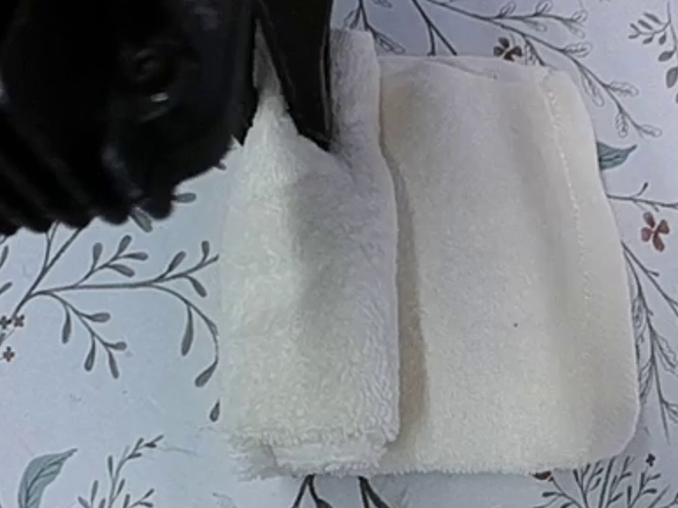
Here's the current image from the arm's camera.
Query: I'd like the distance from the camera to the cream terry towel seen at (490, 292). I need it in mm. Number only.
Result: 165
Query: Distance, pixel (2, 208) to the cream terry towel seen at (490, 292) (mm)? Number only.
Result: 134
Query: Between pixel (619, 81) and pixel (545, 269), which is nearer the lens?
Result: pixel (545, 269)
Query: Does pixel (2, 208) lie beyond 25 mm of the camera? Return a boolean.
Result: True
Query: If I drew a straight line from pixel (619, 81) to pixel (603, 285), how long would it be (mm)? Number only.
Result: 98
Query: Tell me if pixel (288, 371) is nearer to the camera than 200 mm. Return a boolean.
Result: True
